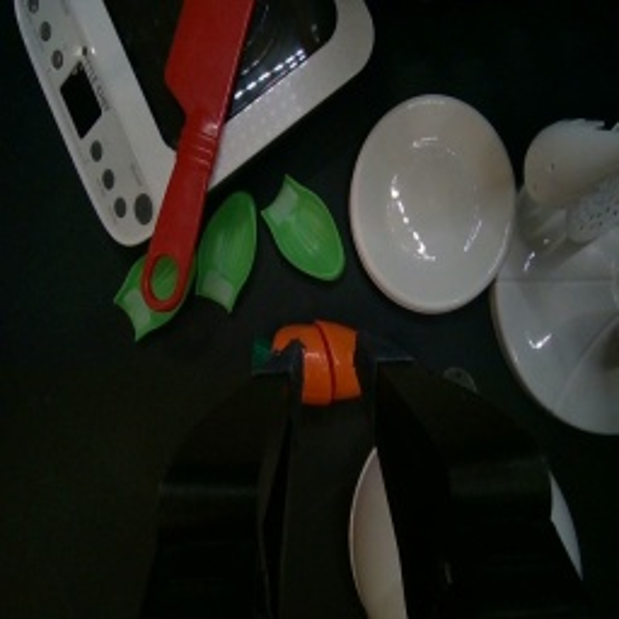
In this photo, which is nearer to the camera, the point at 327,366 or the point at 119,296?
the point at 327,366

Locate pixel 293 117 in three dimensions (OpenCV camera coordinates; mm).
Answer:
(-10, -80, 212)

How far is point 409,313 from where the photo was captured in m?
0.24

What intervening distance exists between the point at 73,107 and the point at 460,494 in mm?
276

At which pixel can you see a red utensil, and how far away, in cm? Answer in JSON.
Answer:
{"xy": [187, 141], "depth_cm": 21.5}

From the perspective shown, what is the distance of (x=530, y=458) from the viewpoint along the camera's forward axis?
0.242 feet

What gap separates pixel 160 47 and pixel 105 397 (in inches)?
6.78

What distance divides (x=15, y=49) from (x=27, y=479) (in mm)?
229

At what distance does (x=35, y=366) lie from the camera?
0.26 metres

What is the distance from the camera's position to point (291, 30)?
0.21 meters

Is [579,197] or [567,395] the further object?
[567,395]

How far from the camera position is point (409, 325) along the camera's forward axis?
0.775 feet

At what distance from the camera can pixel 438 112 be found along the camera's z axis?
22.5cm

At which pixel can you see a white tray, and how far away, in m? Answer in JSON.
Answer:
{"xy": [129, 122], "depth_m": 0.227}

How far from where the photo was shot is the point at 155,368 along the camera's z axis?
25.3 centimetres

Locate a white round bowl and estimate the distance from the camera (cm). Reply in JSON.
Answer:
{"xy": [436, 199], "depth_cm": 22.8}

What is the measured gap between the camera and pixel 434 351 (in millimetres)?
235

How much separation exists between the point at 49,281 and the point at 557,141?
0.31m

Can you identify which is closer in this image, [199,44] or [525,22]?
[199,44]

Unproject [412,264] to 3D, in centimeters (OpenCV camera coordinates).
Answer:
(6.0, -1.9, 22.7)
